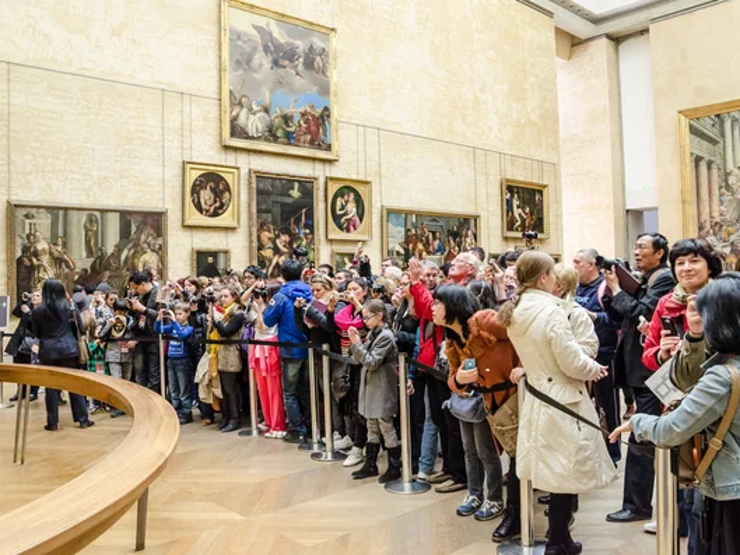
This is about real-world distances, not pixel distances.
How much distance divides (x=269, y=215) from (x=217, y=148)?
180 cm

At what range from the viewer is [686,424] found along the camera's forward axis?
2.09 meters

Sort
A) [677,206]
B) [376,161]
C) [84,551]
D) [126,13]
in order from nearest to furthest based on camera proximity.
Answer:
1. [84,551]
2. [126,13]
3. [376,161]
4. [677,206]

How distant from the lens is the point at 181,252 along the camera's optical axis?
12.5m

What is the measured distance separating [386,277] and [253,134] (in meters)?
8.32

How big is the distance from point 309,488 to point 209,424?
10.1 ft

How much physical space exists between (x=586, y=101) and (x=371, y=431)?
20.6 meters

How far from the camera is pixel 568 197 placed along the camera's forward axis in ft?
75.9

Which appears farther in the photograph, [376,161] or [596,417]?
[376,161]

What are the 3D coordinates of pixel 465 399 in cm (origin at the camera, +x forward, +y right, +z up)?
(429, 67, -86)

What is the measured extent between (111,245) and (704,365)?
11.2m

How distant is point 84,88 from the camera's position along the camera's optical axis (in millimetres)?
11504

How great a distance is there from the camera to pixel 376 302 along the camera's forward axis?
5.33m

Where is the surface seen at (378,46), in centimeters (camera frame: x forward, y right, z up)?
(1612, 22, 608)

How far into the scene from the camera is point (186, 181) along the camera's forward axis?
493 inches

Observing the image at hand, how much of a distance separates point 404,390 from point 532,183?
16.3 meters

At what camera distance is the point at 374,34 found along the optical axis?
16062 mm

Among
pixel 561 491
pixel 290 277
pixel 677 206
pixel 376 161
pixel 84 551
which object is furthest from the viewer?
pixel 677 206

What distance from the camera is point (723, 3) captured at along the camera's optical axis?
19114 mm

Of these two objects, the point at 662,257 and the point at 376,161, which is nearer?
the point at 662,257

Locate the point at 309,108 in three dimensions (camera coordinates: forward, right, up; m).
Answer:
(14.53, -1.43, 4.02)

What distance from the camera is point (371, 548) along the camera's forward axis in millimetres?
3832
